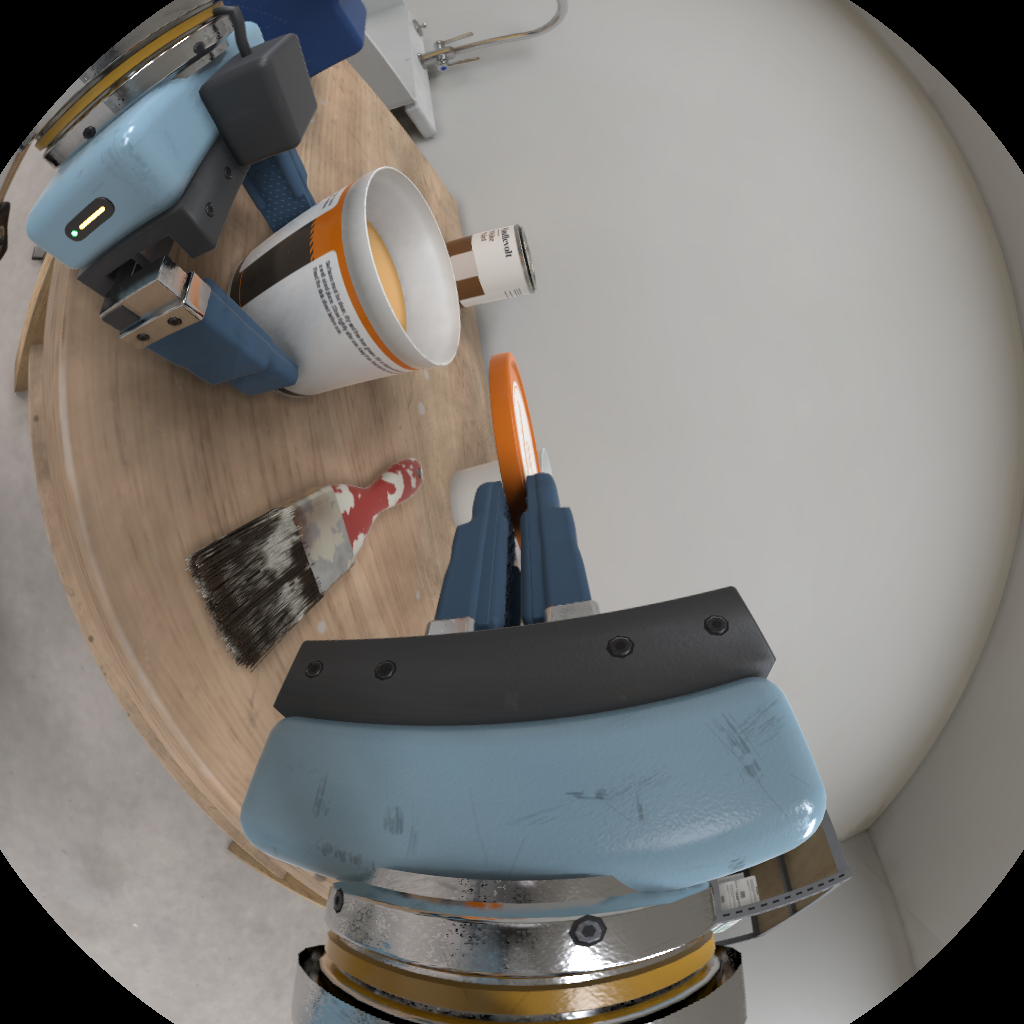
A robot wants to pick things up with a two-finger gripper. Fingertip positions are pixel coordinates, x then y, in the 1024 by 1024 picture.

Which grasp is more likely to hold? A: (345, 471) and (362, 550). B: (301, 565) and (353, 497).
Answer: A

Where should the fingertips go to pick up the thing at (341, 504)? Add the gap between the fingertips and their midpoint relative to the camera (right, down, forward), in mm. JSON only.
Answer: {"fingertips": [[326, 466], [357, 565]], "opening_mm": 65, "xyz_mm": [-104, 3, 209]}

